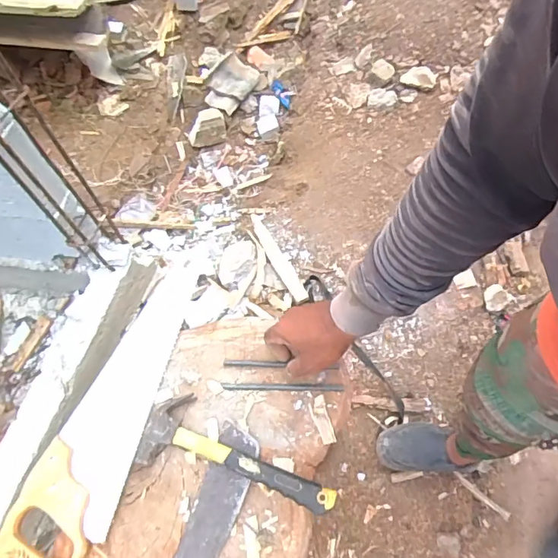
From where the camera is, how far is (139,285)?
1168 mm

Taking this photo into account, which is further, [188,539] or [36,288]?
[36,288]

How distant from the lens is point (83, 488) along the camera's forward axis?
1.941ft

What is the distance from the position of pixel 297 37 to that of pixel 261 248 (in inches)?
43.88

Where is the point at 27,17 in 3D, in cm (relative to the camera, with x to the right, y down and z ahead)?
(-66.8, -69.5, 123.6)

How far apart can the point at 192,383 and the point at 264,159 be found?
1201 millimetres

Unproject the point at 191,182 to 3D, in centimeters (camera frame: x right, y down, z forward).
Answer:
(-31.4, -34.7, 167.5)

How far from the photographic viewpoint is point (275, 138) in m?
1.739

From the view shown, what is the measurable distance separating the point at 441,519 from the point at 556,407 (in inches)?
28.47

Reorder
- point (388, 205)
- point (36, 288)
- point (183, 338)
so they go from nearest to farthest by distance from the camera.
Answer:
point (183, 338) → point (36, 288) → point (388, 205)

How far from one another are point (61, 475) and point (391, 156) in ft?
4.133

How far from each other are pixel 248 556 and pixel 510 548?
2.852ft

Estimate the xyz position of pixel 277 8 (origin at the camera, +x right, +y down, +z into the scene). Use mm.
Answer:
(-8, -1148, 1974)

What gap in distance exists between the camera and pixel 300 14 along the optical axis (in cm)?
196.6

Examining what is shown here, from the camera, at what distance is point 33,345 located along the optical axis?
1191 millimetres

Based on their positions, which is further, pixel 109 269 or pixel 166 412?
pixel 109 269

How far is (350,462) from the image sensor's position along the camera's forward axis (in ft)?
3.777

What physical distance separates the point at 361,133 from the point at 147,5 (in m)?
0.940

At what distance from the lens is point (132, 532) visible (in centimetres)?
58.4

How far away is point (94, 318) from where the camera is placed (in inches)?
40.68

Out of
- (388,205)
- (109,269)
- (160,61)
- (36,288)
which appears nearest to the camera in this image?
(109,269)

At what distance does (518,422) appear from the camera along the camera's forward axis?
648 millimetres

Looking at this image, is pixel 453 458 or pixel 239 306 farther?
pixel 239 306
